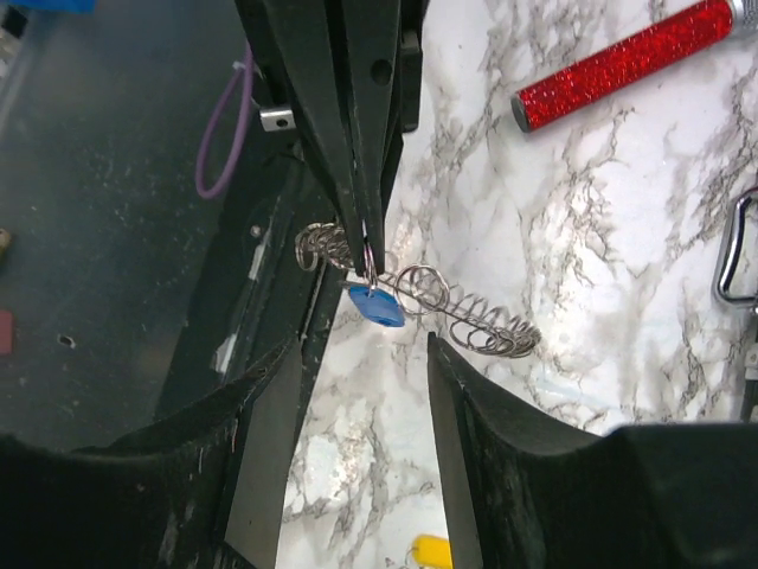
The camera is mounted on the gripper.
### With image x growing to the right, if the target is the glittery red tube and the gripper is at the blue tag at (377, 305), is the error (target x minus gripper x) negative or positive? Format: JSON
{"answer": "positive"}

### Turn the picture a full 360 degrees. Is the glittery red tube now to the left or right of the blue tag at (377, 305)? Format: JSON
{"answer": "right"}

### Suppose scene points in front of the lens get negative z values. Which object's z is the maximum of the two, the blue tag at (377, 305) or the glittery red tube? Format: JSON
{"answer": "the blue tag"}

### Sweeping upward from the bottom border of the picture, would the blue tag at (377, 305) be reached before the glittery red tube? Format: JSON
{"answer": "yes"}

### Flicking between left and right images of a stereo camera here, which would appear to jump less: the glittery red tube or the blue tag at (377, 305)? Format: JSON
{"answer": "the glittery red tube"}

